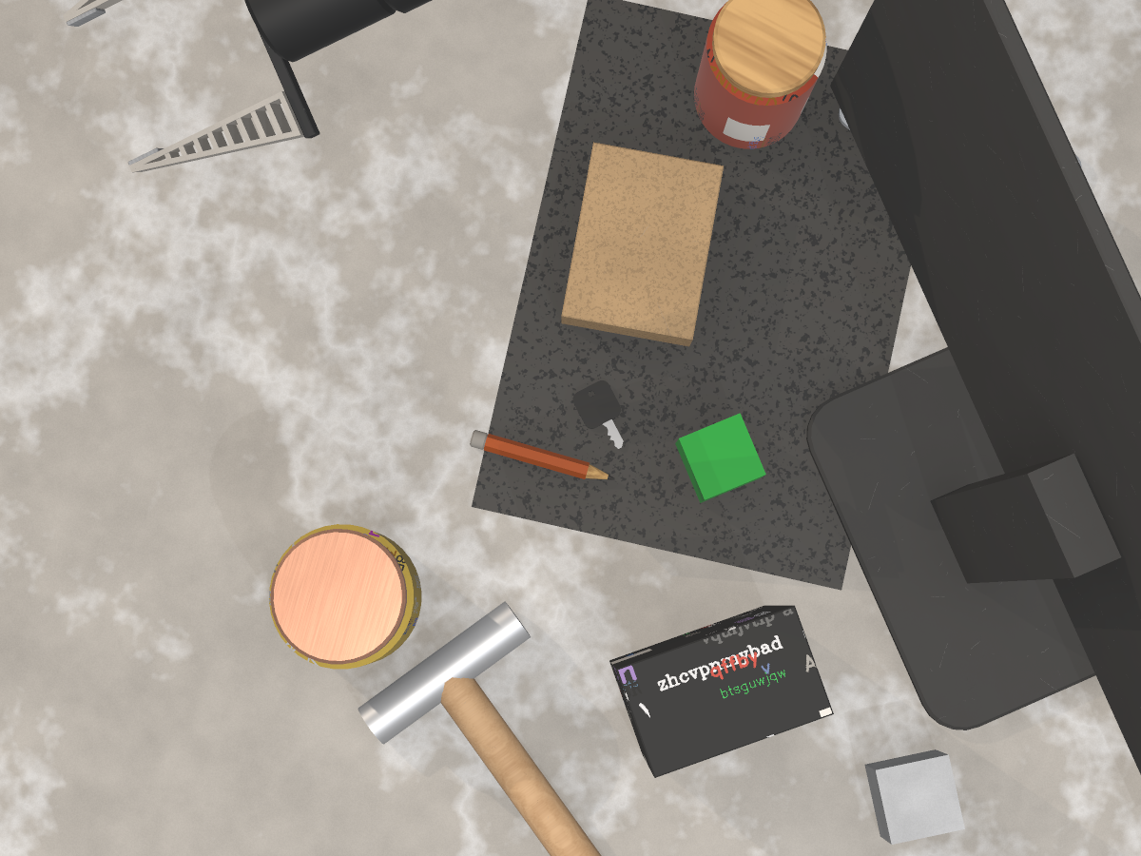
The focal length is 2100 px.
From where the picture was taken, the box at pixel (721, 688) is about 112 cm away.
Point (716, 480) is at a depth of 126 cm.
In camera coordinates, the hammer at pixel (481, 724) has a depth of 126 cm.
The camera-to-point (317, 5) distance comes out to 104 cm.
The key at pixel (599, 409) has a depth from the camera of 130 cm.
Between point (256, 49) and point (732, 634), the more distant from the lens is point (256, 49).
